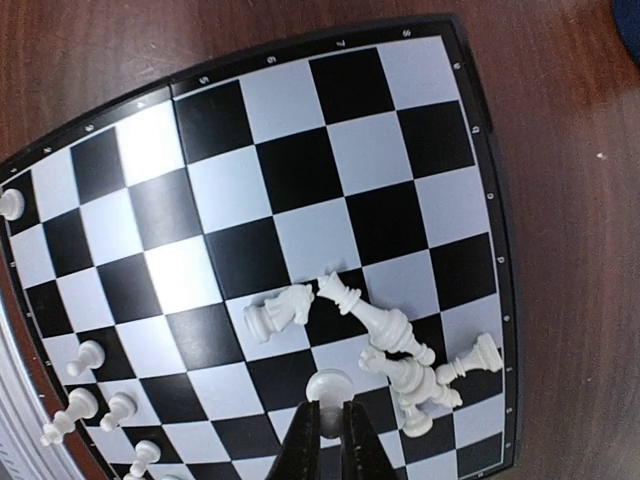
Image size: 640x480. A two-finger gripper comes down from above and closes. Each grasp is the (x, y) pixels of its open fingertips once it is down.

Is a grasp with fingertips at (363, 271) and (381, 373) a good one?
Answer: No

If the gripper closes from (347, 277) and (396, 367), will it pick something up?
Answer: No

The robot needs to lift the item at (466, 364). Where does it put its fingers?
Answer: [[355, 379], [405, 284]]

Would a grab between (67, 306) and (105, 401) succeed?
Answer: No

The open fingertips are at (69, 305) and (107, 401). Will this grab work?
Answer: No

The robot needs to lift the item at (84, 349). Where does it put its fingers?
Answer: [[78, 326], [97, 383]]

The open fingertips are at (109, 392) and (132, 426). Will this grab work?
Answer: Yes

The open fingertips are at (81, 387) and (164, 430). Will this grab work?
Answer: No

